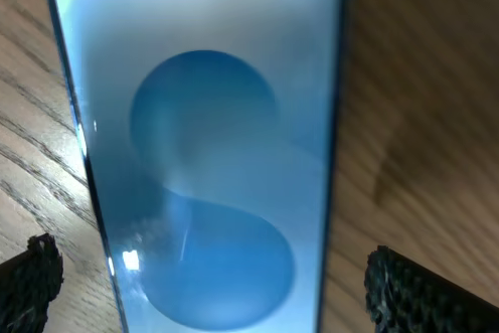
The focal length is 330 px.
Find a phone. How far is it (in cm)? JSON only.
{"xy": [200, 49], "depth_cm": 8.9}
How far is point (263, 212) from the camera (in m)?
0.106
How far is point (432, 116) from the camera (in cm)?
10.3
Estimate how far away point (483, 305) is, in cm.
6.3
